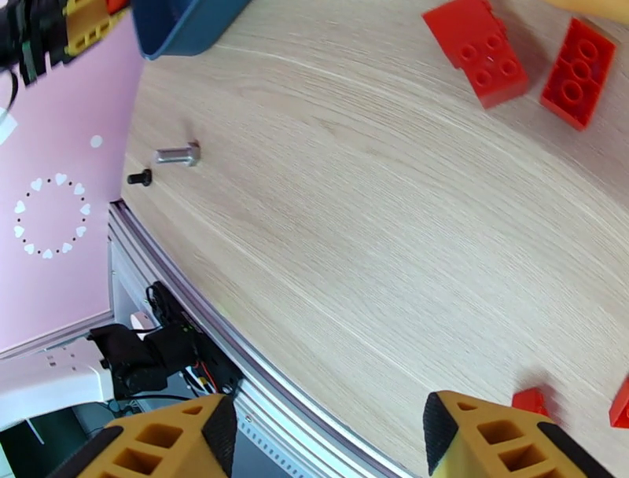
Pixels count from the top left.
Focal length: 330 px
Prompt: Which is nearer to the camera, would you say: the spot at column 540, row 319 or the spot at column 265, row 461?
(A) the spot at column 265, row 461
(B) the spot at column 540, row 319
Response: (B) the spot at column 540, row 319

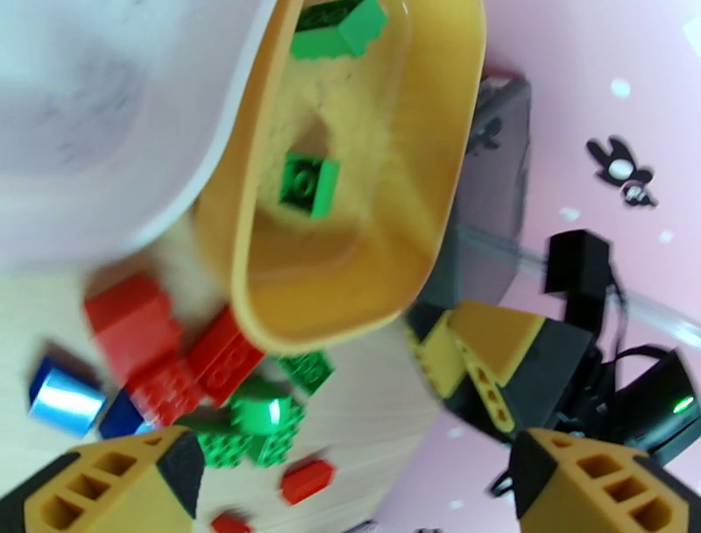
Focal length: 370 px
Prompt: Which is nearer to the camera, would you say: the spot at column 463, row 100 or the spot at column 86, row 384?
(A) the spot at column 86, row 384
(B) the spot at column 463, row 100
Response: (A) the spot at column 86, row 384

